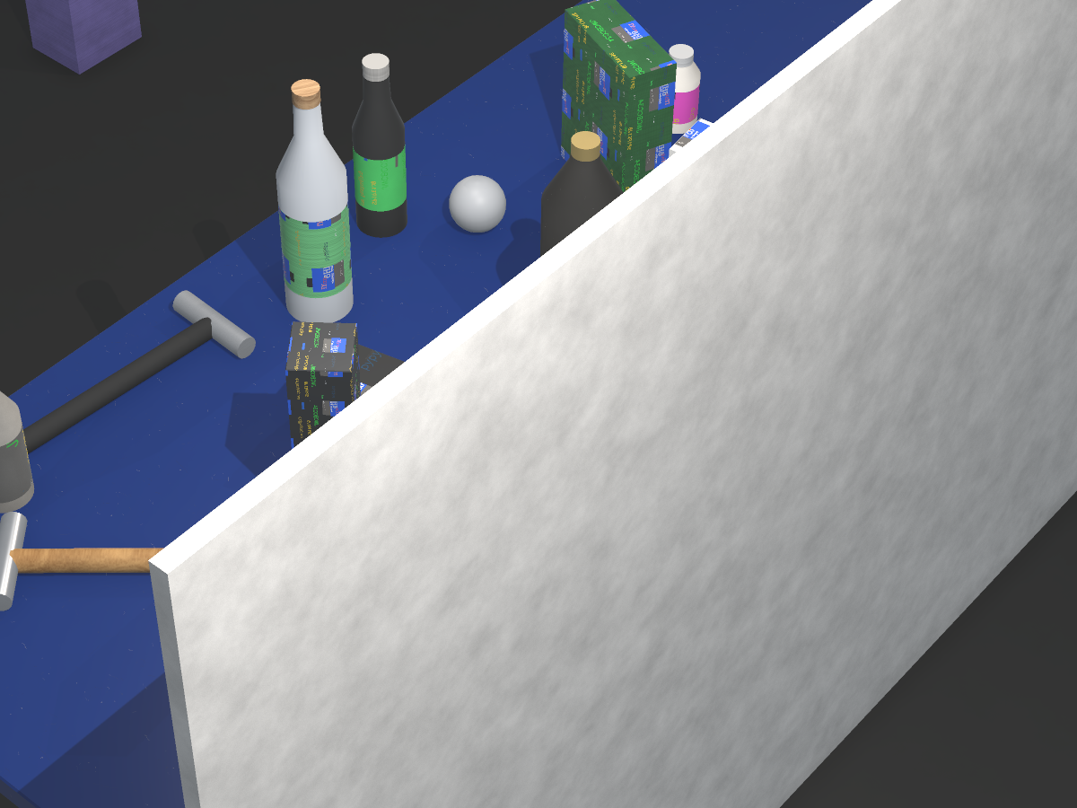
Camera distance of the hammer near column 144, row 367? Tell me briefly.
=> The hammer near column 144, row 367 sits about 2.59 m away.
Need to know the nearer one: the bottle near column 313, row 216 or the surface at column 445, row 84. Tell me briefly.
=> Should be the bottle near column 313, row 216.
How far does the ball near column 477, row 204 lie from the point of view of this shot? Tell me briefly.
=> Depth: 2.74 m.
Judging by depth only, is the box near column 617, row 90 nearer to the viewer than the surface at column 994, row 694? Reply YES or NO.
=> YES
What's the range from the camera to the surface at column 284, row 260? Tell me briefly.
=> It's 2.64 m away.
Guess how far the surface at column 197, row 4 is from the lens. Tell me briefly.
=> I'd say 4.39 m.
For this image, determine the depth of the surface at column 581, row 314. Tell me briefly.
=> Maybe 2.03 m.
